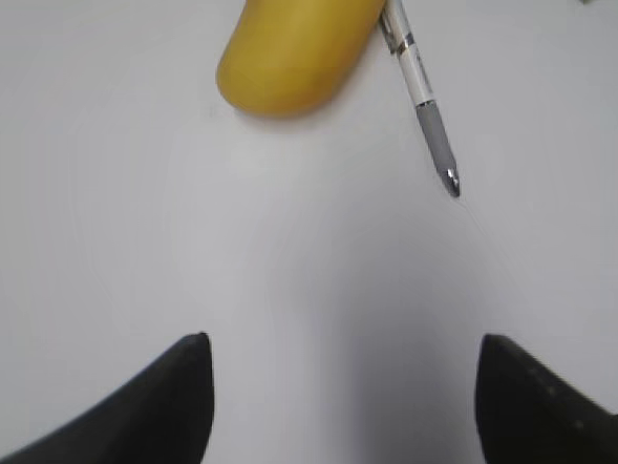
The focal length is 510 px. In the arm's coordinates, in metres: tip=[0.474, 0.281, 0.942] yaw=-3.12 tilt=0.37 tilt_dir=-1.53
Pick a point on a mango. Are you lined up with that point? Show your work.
Mango: at (291, 54)
Where the gripper would land: (339, 291)
Offset right in the picture ≈ -0.023 m
Offset up in the picture ≈ 0.117 m
Picture right, in the arm's axes = (cos(yaw), sin(yaw)) = (cos(-3.12), sin(-3.12)) = (-1.000, -0.022)
Picture up, in the arm's axes = (-sin(yaw), cos(yaw)) = (0.022, -1.000)
Move = offset right × picture right + offset up × picture up = -0.023 × (-1.000, -0.022) + 0.117 × (0.022, -1.000) = (0.026, -0.116) m
Target = tip + move = (0.474, 0.281) + (0.026, -0.116) = (0.500, 0.165) m
Distance to move = √(0.026² + (-0.116)²) = 0.119 m
Lined up (within 0.02 m)? 0.119 ≥ 0.02, so no
